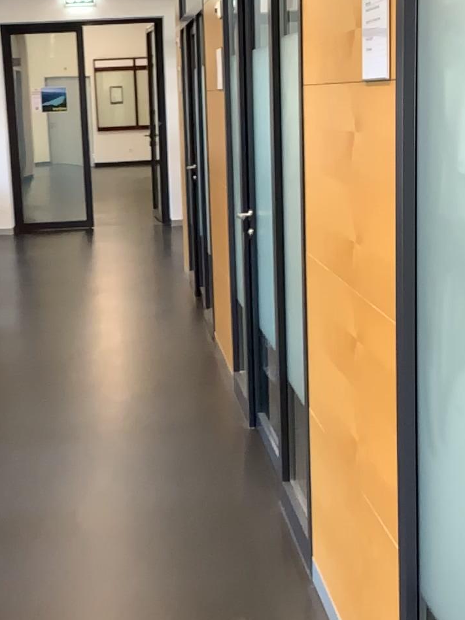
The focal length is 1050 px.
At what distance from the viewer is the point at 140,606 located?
324cm

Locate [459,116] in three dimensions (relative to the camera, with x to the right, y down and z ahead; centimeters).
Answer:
(39, -33, 181)

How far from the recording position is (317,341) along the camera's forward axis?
312cm

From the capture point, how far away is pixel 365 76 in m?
2.33

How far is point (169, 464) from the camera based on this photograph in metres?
4.46

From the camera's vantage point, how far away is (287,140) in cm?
380

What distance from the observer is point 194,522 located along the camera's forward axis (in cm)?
385

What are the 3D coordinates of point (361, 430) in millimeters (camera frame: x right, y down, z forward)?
(315, 293, 2613)

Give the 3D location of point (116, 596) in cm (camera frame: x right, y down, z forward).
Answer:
(-37, 90, 330)

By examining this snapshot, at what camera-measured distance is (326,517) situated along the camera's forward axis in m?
3.15

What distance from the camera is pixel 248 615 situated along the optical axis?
317 cm

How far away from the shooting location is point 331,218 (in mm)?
2860
